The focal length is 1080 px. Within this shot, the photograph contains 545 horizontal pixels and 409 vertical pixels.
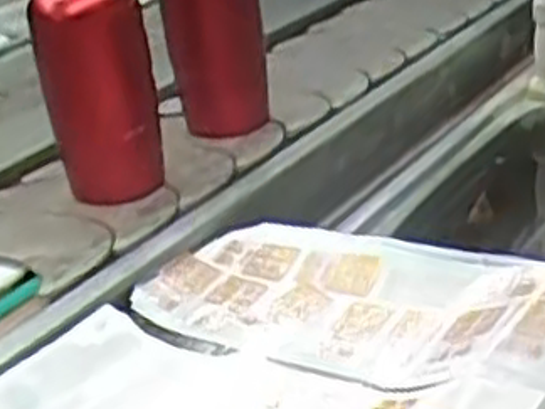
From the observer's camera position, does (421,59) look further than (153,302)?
Yes

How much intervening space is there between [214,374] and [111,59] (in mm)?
303

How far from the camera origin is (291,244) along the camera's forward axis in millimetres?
750

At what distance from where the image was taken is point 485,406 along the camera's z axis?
0.530m

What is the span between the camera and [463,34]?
1.226 m

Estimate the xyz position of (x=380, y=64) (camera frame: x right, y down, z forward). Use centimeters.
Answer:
(11.7, -15.0, 116.5)

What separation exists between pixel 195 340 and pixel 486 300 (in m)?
0.186

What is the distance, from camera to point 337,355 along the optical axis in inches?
24.98

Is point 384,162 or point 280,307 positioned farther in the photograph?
point 384,162

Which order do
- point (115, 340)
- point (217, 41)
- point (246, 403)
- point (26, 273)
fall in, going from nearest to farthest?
point (246, 403) < point (115, 340) < point (26, 273) < point (217, 41)

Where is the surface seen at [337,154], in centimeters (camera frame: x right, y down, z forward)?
(5.6, -4.3, 92.6)

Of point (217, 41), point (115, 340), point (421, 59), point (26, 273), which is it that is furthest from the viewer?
point (421, 59)

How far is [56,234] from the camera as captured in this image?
84.3cm

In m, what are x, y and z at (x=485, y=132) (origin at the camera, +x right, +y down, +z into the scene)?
(0.195, -0.066, 0.984)

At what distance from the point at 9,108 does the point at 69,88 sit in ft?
0.922

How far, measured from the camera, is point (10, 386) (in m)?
0.629

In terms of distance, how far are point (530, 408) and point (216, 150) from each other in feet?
1.669

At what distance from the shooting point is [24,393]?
0.629 metres

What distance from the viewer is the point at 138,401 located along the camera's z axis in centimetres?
63.1

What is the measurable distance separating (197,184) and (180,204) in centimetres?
2.9

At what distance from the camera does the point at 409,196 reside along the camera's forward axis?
997 millimetres

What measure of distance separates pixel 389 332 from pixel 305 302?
0.075 metres
